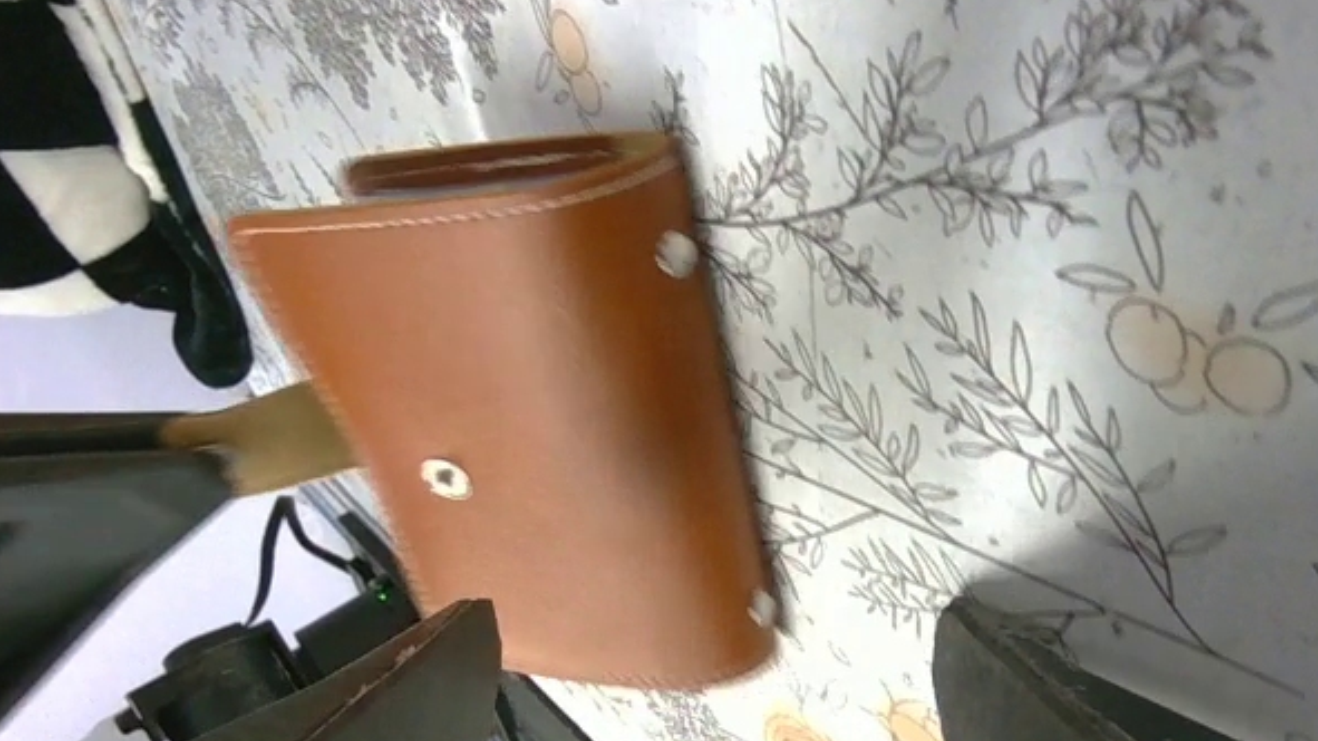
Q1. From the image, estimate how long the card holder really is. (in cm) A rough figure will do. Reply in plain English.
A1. About 10 cm.

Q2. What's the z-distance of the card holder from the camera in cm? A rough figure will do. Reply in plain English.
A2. 14 cm or so.

